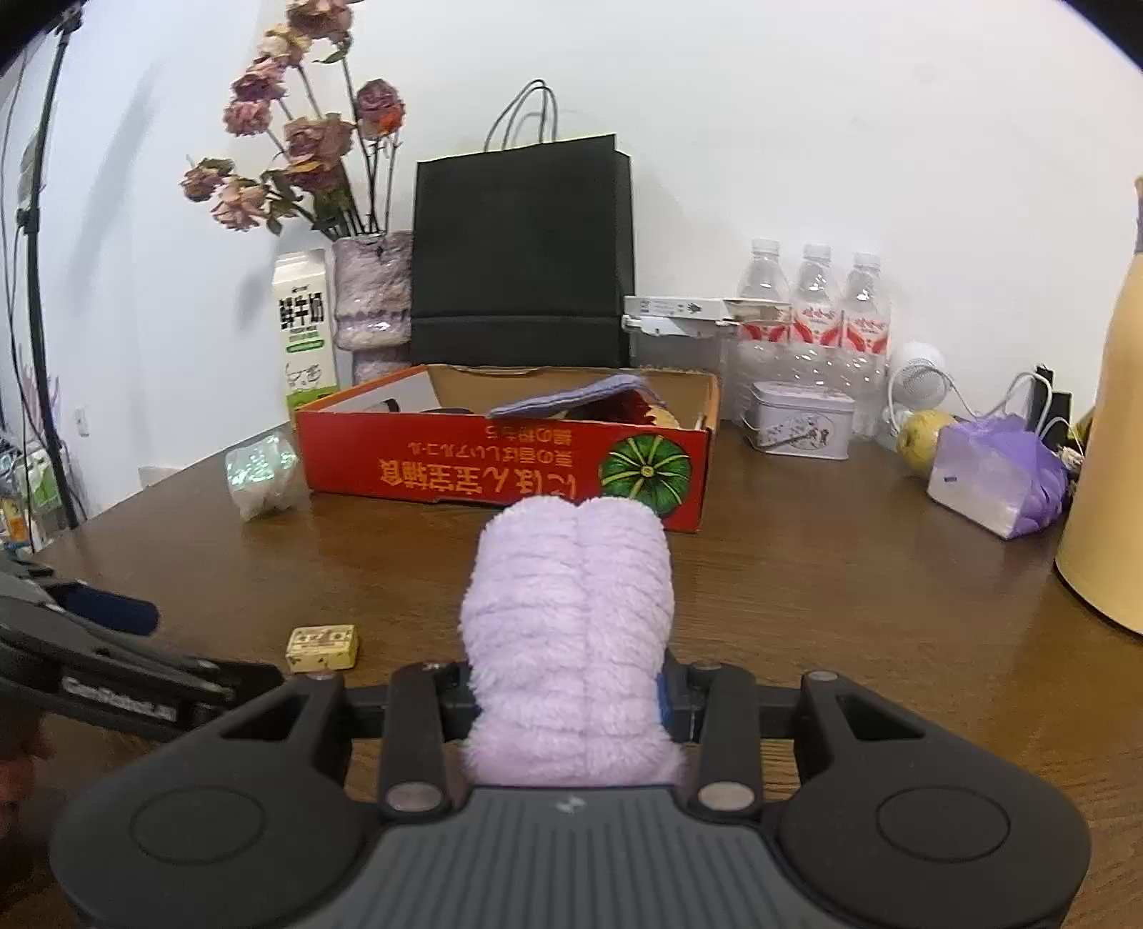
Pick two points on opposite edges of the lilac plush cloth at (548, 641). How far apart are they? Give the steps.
True size ≈ 3.9 cm
Endpoints: (465, 644), (667, 638)
Apparent size = √((667 − 465)² + (644 − 638)²) = 202 px
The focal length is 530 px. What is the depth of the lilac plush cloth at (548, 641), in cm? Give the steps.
Distance from the camera = focal length × true size / apparent size = 530 × 3.9 / 202 = 10.2 cm
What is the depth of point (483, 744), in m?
0.08
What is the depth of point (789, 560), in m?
0.31
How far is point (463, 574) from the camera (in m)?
0.30
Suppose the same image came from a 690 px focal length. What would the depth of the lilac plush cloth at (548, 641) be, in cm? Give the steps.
Distance from the camera = focal length × true size / apparent size = 690 × 3.9 / 202 = 13.3 cm
